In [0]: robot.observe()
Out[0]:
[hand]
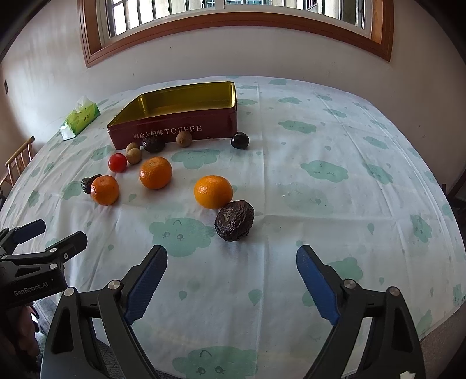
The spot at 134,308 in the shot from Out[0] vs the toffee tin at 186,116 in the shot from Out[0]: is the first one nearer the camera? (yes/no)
yes

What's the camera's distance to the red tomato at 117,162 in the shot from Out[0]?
22.3cm

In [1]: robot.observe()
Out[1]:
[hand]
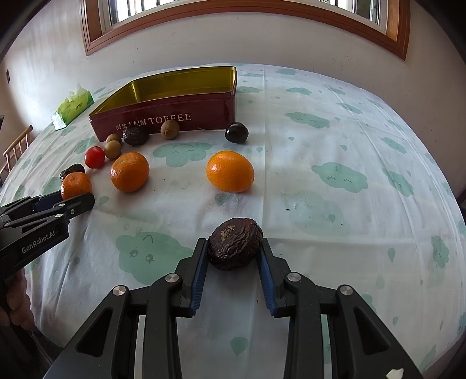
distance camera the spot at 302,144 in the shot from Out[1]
20.1cm

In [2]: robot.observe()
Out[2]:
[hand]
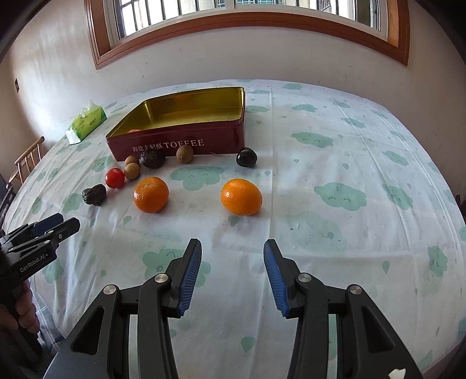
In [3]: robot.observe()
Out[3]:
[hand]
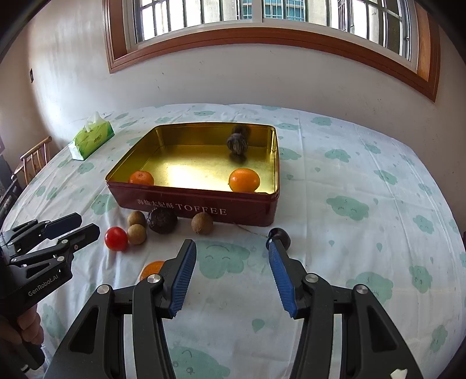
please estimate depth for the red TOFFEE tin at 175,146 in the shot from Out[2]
24.5cm

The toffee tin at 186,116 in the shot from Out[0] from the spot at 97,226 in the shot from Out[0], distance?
19.7cm

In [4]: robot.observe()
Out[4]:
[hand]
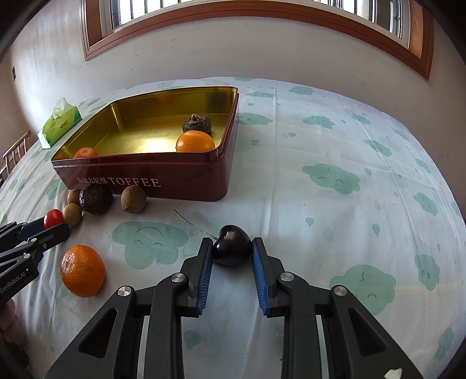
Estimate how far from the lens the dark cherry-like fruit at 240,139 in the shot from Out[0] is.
24.2cm

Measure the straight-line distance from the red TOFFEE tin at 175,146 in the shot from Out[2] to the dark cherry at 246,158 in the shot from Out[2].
10.8cm

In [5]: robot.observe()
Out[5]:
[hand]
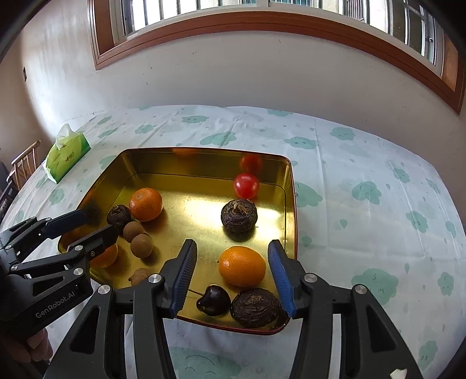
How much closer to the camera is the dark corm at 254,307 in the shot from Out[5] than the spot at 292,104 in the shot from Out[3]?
45.2cm

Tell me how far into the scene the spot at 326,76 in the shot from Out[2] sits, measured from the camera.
51.8cm

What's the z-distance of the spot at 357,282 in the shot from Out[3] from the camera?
14.6cm

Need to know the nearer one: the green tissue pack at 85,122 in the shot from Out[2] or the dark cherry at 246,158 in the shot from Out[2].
the dark cherry

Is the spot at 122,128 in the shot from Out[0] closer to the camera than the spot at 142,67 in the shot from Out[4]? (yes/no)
yes

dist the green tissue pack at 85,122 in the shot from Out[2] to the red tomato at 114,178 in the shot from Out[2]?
38.1cm

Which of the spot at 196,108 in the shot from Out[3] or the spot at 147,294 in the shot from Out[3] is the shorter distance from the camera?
the spot at 147,294 in the shot from Out[3]

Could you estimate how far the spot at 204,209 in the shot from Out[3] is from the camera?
20.3cm

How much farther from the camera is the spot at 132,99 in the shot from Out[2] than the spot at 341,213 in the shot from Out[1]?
40.6cm

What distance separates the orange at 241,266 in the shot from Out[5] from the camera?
13.6cm

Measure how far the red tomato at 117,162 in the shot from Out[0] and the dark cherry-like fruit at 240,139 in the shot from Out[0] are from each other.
18.4cm

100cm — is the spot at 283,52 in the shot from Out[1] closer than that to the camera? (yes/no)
yes

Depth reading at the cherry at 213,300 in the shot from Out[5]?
12.5cm

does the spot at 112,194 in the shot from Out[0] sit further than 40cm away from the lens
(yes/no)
no

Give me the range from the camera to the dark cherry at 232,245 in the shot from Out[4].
10.9cm

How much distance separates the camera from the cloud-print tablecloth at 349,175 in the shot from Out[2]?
20.9cm

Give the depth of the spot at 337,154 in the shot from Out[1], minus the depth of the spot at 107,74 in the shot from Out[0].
-41.7cm

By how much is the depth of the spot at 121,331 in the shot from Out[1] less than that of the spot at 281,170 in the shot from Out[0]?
18.1cm

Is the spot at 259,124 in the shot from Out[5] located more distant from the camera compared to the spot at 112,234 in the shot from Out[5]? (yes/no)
yes

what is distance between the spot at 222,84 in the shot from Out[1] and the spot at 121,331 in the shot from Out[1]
39.7cm

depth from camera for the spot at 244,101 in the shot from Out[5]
51.3cm

